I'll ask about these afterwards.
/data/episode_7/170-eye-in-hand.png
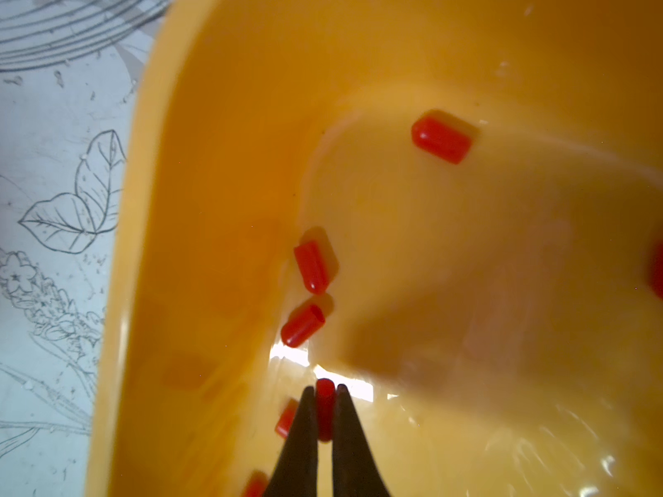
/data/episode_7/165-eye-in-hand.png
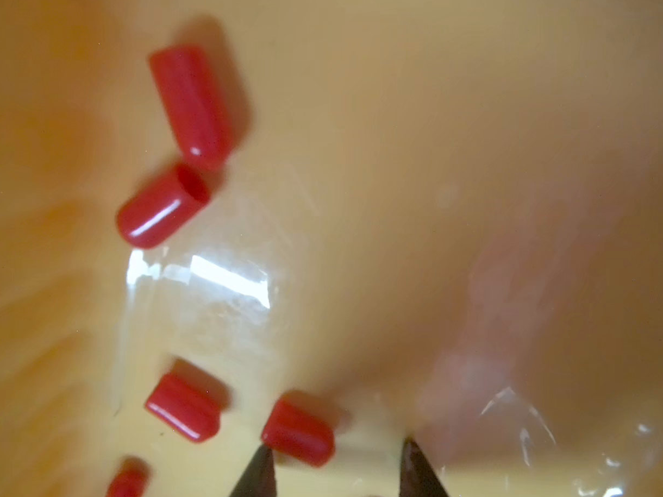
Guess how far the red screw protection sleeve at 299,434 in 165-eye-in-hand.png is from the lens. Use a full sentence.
From where the picture was taken, the red screw protection sleeve at 299,434 in 165-eye-in-hand.png is about 9 centimeters away.

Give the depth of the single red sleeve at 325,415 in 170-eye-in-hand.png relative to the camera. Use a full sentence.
The distance from the camera to the single red sleeve at 325,415 in 170-eye-in-hand.png is 8 centimeters.

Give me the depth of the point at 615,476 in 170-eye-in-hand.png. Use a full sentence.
The camera depth at the point at 615,476 in 170-eye-in-hand.png is 11 centimeters.

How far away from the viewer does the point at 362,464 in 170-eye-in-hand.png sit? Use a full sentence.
The depth of the point at 362,464 in 170-eye-in-hand.png is 6 centimeters.

